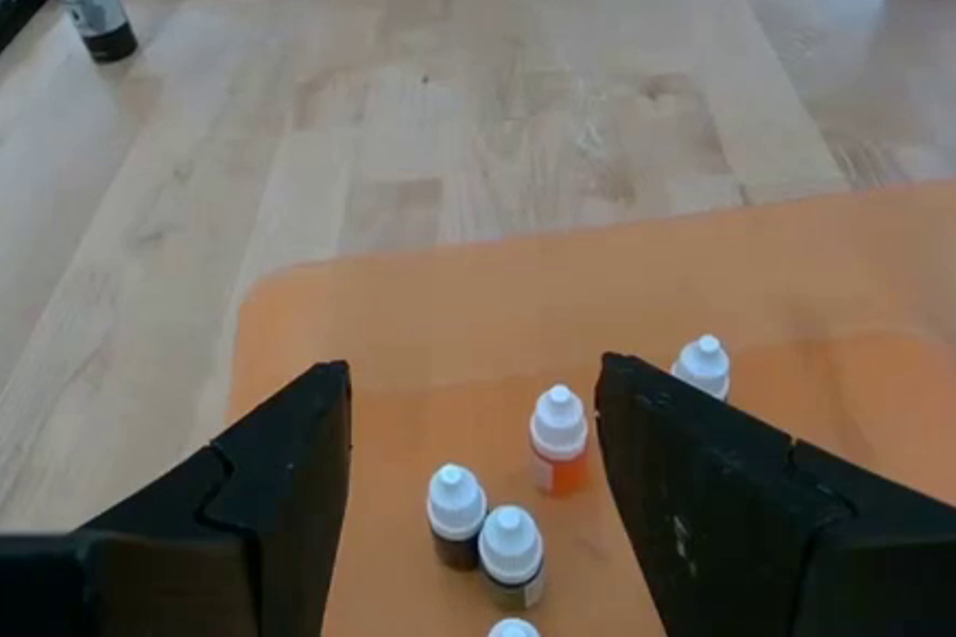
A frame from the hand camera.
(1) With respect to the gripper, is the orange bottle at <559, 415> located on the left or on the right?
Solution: Right.
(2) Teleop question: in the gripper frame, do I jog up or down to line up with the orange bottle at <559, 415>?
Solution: Down.
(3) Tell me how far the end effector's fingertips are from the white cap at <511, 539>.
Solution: 100 millimeters.
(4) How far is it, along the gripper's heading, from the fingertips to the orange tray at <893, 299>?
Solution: 150 millimeters.
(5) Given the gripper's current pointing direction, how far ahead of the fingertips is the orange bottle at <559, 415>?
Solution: 84 millimeters.
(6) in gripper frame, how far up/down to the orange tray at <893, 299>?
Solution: Down: 54 millimeters.
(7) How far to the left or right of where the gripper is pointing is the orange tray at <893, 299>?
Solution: Right: 177 millimeters.
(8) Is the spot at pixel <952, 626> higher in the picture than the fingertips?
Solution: No.
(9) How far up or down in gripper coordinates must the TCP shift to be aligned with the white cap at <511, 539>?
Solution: Down: 82 millimeters.
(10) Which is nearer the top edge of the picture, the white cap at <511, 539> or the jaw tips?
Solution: The jaw tips.
